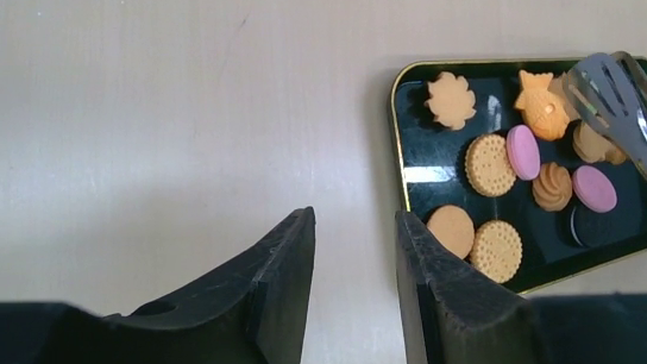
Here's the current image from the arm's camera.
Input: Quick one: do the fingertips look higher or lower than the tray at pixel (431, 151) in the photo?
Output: In the photo, the fingertips appear lower than the tray at pixel (431, 151).
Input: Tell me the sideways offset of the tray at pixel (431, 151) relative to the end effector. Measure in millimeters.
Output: That's 48 mm to the right.
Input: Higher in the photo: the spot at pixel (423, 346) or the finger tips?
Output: The finger tips are higher in the photo.
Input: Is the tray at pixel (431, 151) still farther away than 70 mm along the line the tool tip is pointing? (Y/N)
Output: Y
